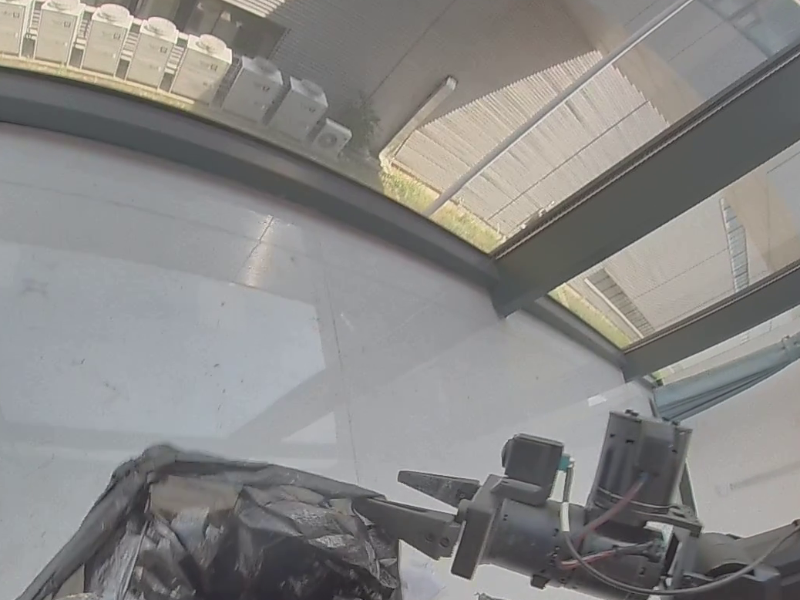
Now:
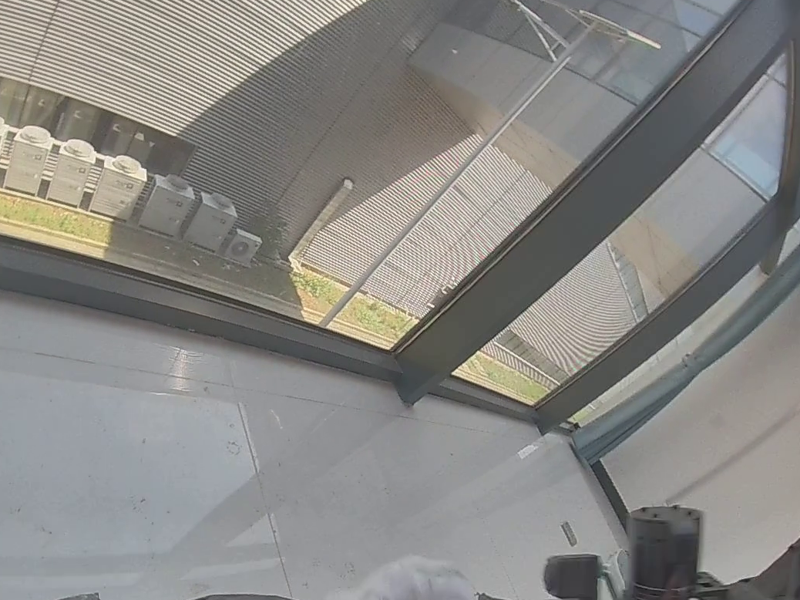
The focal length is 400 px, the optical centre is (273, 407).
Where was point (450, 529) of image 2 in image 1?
hidden
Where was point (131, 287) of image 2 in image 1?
[220, 142]
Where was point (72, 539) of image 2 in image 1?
[136, 397]
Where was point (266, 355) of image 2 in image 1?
[359, 235]
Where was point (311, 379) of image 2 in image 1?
[404, 269]
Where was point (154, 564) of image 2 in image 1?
[221, 434]
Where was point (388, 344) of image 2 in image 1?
[485, 248]
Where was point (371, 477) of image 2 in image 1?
[454, 383]
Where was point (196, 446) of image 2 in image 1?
[278, 317]
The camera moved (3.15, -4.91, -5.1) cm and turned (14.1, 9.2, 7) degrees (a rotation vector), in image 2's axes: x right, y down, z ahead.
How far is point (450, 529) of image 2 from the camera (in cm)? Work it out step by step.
In image 1: hidden, so can't triangulate
Estimated depth: about 100.6 cm
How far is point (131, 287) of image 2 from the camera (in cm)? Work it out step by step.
In image 1: (220, 142)
Lens distortion: too large to triangulate
Estimated depth: about 76.5 cm
